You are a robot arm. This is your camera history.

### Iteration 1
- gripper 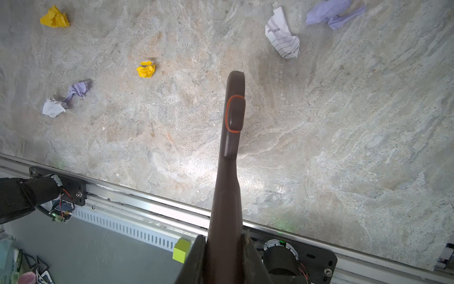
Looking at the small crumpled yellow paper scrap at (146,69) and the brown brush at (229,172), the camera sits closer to the brown brush.

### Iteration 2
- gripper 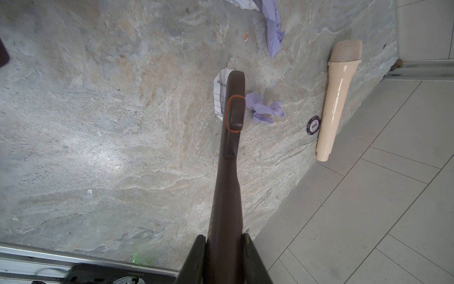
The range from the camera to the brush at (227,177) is 114 mm.

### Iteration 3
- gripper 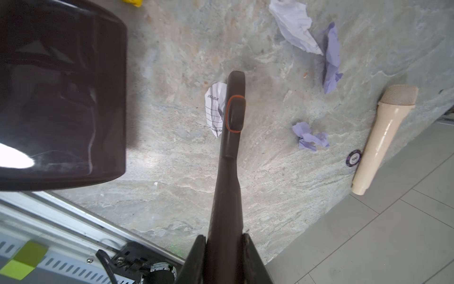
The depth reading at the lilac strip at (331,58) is 232 mm.

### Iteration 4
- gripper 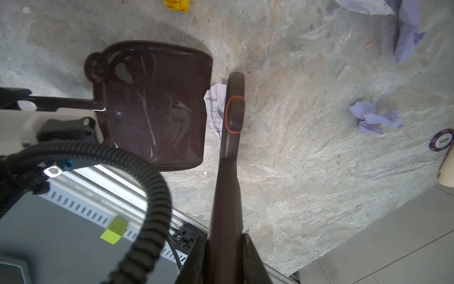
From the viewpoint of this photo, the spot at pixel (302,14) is 206 mm away.
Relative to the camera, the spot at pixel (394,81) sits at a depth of 244 mm.
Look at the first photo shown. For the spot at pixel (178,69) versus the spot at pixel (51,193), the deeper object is the spot at pixel (51,193).
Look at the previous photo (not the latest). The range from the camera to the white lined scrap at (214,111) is 246 mm.
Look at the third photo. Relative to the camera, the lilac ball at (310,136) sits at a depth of 272 mm.
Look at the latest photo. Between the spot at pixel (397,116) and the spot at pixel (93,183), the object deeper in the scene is the spot at pixel (93,183).
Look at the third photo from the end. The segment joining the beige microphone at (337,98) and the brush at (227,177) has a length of 331 mm.
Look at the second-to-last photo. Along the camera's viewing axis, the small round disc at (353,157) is 368 mm out.
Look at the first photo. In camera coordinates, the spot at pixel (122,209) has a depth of 418 mm.
